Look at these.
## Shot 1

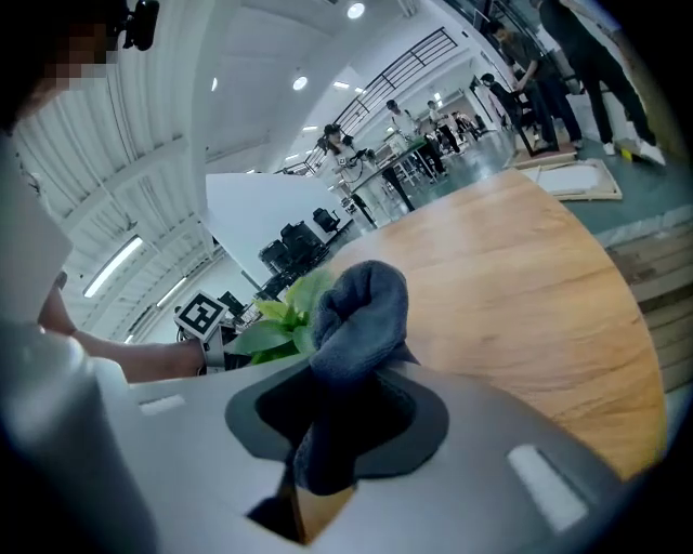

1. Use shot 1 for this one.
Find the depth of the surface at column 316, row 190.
5.41 metres.
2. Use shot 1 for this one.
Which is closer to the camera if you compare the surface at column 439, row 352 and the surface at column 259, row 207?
The surface at column 439, row 352.
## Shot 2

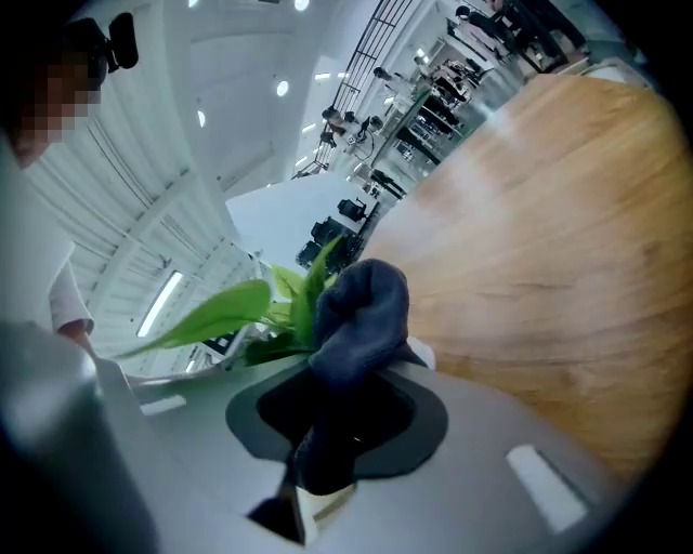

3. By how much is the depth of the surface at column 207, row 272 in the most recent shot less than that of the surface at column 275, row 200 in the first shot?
1.25 metres.
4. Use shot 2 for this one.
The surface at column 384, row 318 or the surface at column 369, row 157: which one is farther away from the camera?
The surface at column 369, row 157.
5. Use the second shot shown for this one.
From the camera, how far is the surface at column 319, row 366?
0.08 metres.
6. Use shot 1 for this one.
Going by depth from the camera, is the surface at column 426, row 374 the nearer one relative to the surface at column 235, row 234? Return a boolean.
True
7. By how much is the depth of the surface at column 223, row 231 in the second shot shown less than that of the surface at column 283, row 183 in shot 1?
1.82 metres.
